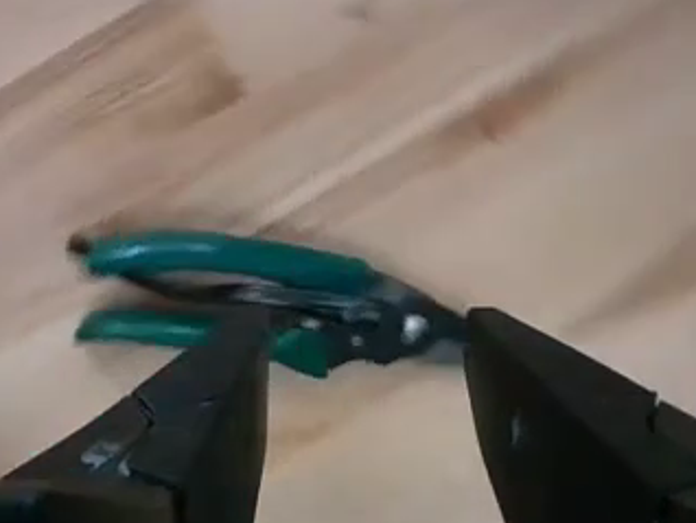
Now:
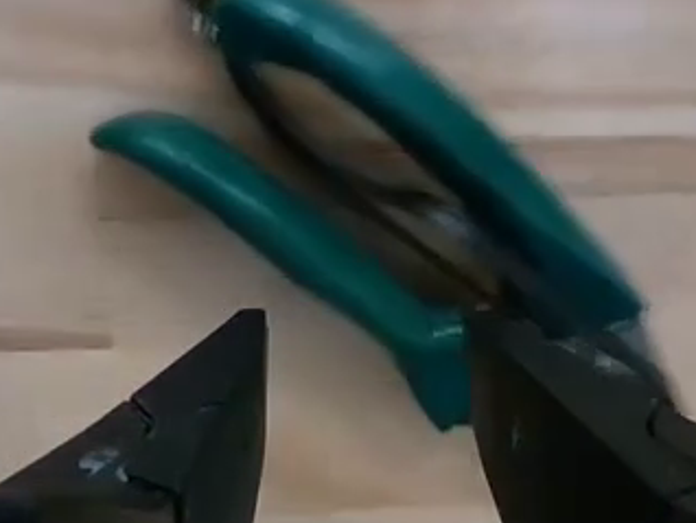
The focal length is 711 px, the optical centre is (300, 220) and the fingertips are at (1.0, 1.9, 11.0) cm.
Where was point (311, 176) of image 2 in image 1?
[186, 299]
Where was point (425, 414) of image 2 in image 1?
[299, 374]
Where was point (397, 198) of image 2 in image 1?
[227, 288]
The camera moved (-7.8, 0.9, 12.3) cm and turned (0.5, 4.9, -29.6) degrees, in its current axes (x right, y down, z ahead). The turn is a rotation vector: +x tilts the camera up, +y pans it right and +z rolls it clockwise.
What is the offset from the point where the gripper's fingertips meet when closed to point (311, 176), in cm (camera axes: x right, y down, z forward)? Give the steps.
Same point in image 1: (186, 299)
Lens distortion: small
Without the rotation = (186, 299) rotated by (-0.5, -4.9, 29.6) degrees = (99, 223)
Parallax in x = 99 - 311 = -212 px
Pixels from centre = 99 - 300 = -201 px
Depth = (focal length · move right - pixels from centre · move ahead) / parallax = (711 · (-7.8) - (-201) · 12.3) / (-212) = (-5545.8 - (-2472.3)) / (-212) = -3073.5 / (-212) = 14.5 cm
Right of the camera = (x - centre x) · depth / focal length = (311 - 300) · 14.5 / 711 = 0.2 cm
Down from the camera = (y - centre y) · depth / focal length = (176 - 220) · 14.5 / 711 = -0.9 cm
From the fingertips = (right, down, depth) - fingertips = (0.2, -0.9, 14.5) - (1.0, 1.9, 11.0) = (-0.8, -2.8, 3.5) cm
Between the fingers? no
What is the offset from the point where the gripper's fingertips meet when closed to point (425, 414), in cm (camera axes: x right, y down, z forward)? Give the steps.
Same point in image 1: (299, 374)
Lens distortion: small
Without the rotation = (299, 374) rotated by (-0.5, -4.9, 29.6) degrees = (162, 345)
Parallax in x = 162 - 425 = -263 px
Pixels from centre = 162 - 300 = -138 px
Depth = (focal length · move right - pixels from centre · move ahead) / parallax = (711 · (-7.8) - (-138) · 12.3) / (-263) = (-5545.8 - (-1697.4)) / (-263) = -3848.4 / (-263) = 14.6 cm
Right of the camera = (x - centre x) · depth / focal length = (425 - 300) · 14.6 / 711 = 2.6 cm
Down from the camera = (y - centre y) · depth / focal length = (414 - 220) · 14.6 / 711 = 4.0 cm
From the fingertips = (right, down, depth) - fingertips = (2.6, 4.0, 14.6) - (1.0, 1.9, 11.0) = (1.6, 2.1, 3.6) cm
Between the fingers? no
